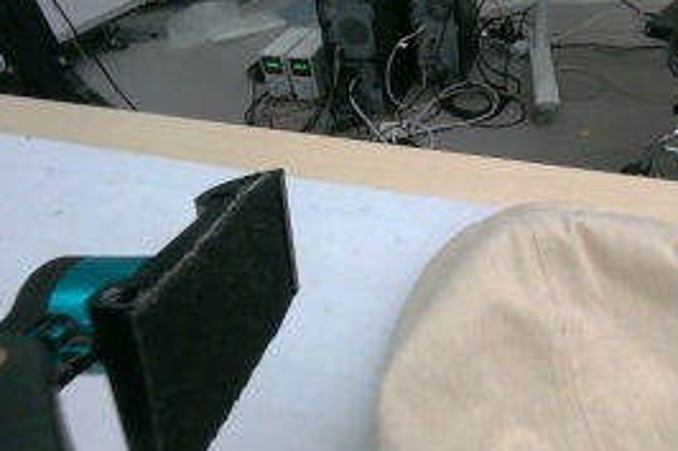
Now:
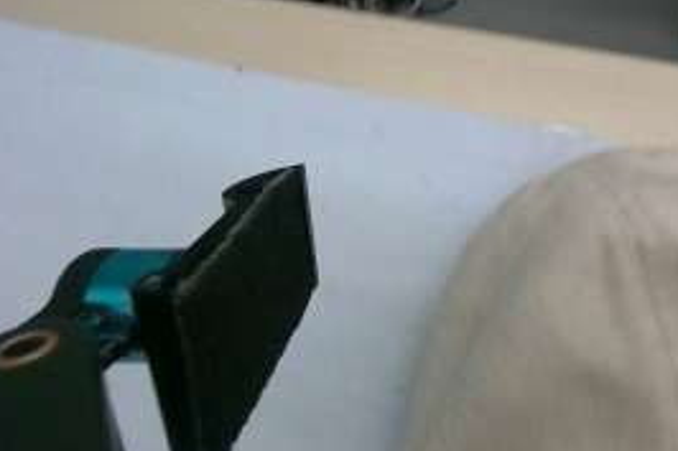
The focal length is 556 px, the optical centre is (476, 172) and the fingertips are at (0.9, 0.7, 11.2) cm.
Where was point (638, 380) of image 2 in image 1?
[535, 318]
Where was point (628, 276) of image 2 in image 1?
[527, 256]
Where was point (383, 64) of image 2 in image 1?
[365, 171]
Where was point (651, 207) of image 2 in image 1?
[541, 219]
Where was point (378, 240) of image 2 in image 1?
[362, 278]
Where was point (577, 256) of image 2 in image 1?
[495, 244]
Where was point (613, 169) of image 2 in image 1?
[521, 206]
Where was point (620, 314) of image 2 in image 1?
[523, 277]
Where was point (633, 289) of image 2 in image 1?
[530, 263]
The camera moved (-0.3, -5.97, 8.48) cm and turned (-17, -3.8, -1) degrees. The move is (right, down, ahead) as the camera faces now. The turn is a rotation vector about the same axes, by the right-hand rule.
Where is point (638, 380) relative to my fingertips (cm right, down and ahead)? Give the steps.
In image 1: (535, 318)
Lens distortion: small
Corrected for the turn = (535, 318) rotated by (17, 3.8, 1) degrees = (569, 152)
Shift in y = 152 - 380 = -228 px
Pixels from centre = 152 - 172 = -20 px
Depth = (focal length * move down - pixels from centre * move ahead) / shift = (556 * (-5.97) - (-20) * 8.48) / (-228) = (-3319.32 - (-169.6)) / (-228) = -3149.72 / (-228) = 13.8 cm
Right of the camera = (x - centre x) * depth / focal length = (638 - 476) * 13.8 / 556 = 4.0 cm
Down from the camera = (y - centre y) * depth / focal length = (380 - 172) * 13.8 / 556 = 5.2 cm
From the fingertips = (right, down, depth) - fingertips = (4.0, 5.2, 13.8) - (0.9, 0.7, 11.2) = (3.1, 4.5, 2.6) cm
Between the fingers? no
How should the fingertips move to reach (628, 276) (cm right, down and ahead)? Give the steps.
In image 1: (527, 256)
Lens distortion: small
Corrected for the turn = (527, 256) rotated by (17, 3.8, 1) degrees = (565, 91)
Shift in y = 91 - 276 = -185 px
Pixels from centre = 91 - 172 = -81 px
Depth = (focal length * move down - pixels from centre * move ahead) / shift = (556 * (-5.97) - (-81) * 8.48) / (-185) = (-3319.32 - (-686.88)) / (-185) = -2632.44 / (-185) = 14.2 cm
Right of the camera = (x - centre x) * depth / focal length = (628 - 476) * 14.2 / 556 = 3.9 cm
Down from the camera = (y - centre y) * depth / focal length = (276 - 172) * 14.2 / 556 = 2.7 cm
From the fingertips = (right, down, depth) - fingertips = (3.9, 2.7, 14.2) - (0.9, 0.7, 11.2) = (3.0, 2.0, 3.0) cm
Between the fingers? no
